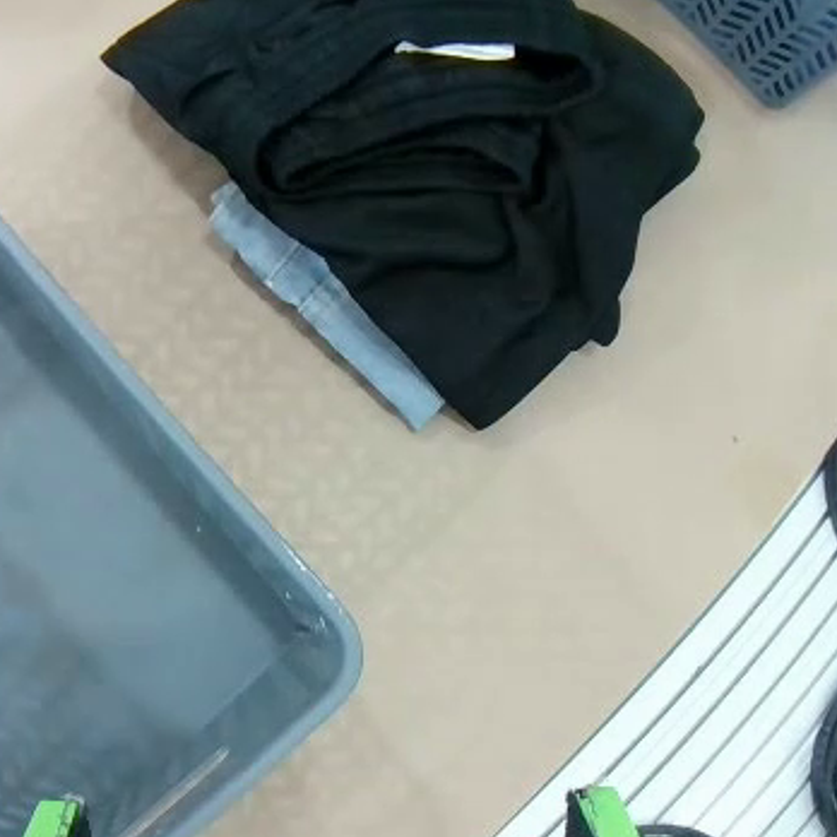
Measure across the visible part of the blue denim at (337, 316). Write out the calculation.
Real span ≈ 15.4 cm
Endpoints: (215, 193), (434, 413)
Apparent span = √((434 − 215)² + (413 − 193)²) = 310 px
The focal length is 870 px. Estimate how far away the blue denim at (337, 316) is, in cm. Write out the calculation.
Depth = focal length × real span / apparent span = 870 × 15.4 / 310 = 43.2 cm
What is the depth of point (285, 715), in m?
0.32
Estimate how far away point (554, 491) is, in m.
0.44
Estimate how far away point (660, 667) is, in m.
0.59
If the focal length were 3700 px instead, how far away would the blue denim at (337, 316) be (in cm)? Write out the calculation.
Depth = focal length × real span / apparent span = 3700 × 15.4 / 310 = 183.8 cm
